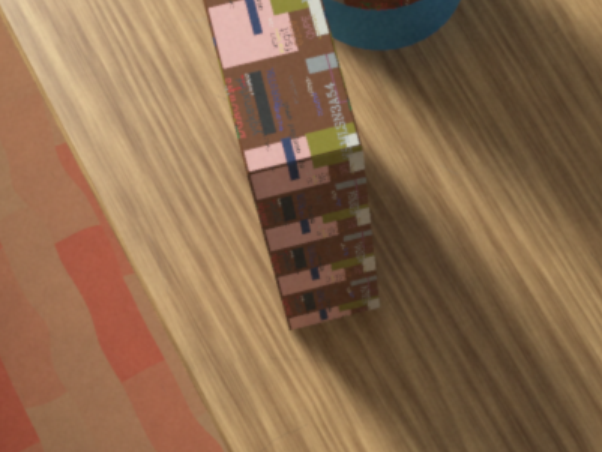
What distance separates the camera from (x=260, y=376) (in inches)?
30.47

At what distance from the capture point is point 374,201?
79.6cm

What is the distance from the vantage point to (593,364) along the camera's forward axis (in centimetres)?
76.5

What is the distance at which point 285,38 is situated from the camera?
24.69 inches

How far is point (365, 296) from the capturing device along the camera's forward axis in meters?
0.761

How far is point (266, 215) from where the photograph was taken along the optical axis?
2.132 feet

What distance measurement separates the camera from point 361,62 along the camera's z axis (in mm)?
819

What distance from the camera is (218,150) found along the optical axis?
31.87 inches

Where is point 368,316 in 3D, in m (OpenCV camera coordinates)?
(0.028, 0.038, 0.779)

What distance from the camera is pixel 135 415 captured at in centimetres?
175.5

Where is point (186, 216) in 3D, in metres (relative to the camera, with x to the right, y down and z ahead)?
(-0.048, -0.004, 0.800)
